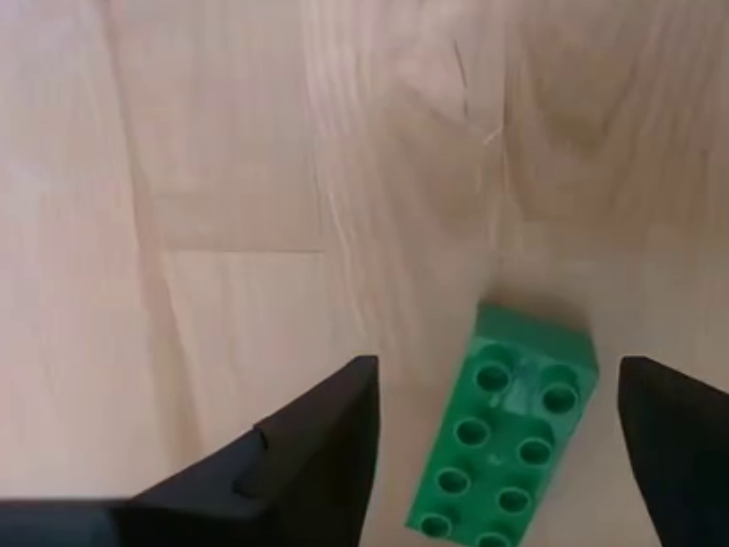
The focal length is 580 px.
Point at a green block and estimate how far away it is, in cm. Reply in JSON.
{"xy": [529, 374], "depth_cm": 13.4}
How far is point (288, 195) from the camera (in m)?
0.14
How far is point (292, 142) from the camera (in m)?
0.14
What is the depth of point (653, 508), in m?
0.09
